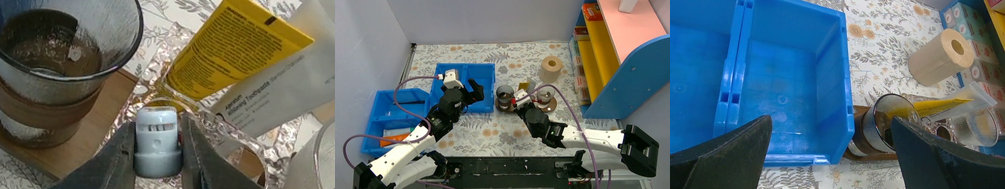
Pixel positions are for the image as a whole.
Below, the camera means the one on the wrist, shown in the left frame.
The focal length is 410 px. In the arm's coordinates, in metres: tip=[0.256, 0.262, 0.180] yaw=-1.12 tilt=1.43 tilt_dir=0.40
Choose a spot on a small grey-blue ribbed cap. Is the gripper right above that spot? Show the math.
Small grey-blue ribbed cap: at (160, 139)
Going straight down, the gripper lands at: (158, 132)
Gap right in the picture: about -0.005 m
Gap up in the picture: about -0.011 m
Picture right, in the arm's axes = (cos(yaw), sin(yaw)) = (cos(-1.12), sin(-1.12)) = (0.436, -0.900)
Picture up, in the arm's axes = (-sin(yaw), cos(yaw)) = (0.900, 0.436)
Move = gap right * picture right + gap up * picture up = -0.005 * (0.436, -0.900) + (-0.011) * (0.900, 0.436) = (-0.012, 0.000) m
Target = tip + move = (0.256, 0.262) + (-0.012, 0.000) = (0.244, 0.262) m
Distance to move = sqrt((-0.012)^2 + 0.000^2) = 0.012 m
Lined up (within 0.02 m)? 0.012 < 0.02, so yes
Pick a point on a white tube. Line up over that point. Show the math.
White tube: at (315, 70)
Going straight down, the gripper lands at: (158, 132)
Gap right in the picture: about 0.079 m
Gap up in the picture: about 0.043 m
Picture right, in the arm's axes = (cos(yaw), sin(yaw)) = (cos(-1.12), sin(-1.12)) = (0.436, -0.900)
Picture up, in the arm's axes = (-sin(yaw), cos(yaw)) = (0.900, 0.436)
Move = gap right * picture right + gap up * picture up = 0.079 * (0.436, -0.900) + 0.043 * (0.900, 0.436) = (0.073, -0.052) m
Target = tip + move = (0.256, 0.262) + (0.073, -0.052) = (0.329, 0.210) m
Distance to move = sqrt(0.073^2 + (-0.052)^2) = 0.090 m
Lined up already (within 0.02 m)? 0.090 >= 0.02, so no
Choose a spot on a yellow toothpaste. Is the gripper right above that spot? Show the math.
Yellow toothpaste: at (237, 46)
Going straight down, the gripper lands at: (158, 132)
Gap right in the picture: about 0.043 m
Gap up in the picture: about 0.057 m
Picture right, in the arm's axes = (cos(yaw), sin(yaw)) = (cos(-1.12), sin(-1.12)) = (0.436, -0.900)
Picture up, in the arm's axes = (-sin(yaw), cos(yaw)) = (0.900, 0.436)
Move = gap right * picture right + gap up * picture up = 0.043 * (0.436, -0.900) + 0.057 * (0.900, 0.436) = (0.070, -0.014) m
Target = tip + move = (0.256, 0.262) + (0.070, -0.014) = (0.326, 0.248) m
Distance to move = sqrt(0.070^2 + (-0.014)^2) = 0.071 m
Lined up (within 0.02 m)? 0.071 >= 0.02, so no
